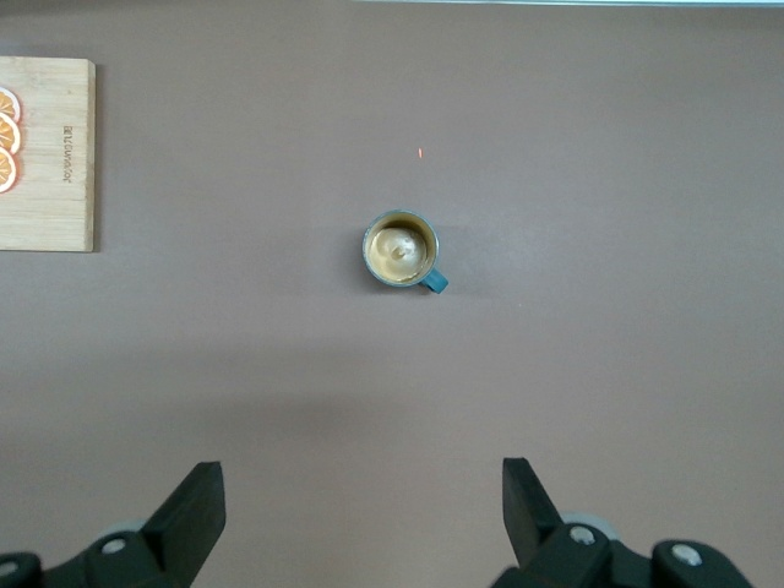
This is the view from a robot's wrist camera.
Q: Locate the cup first; is the cutting board near [47, 207] on its left or right side in the image?
A: Left.
Q: is a 20 cm opening between the fingers too small for the cup? Yes or no?
A: No.
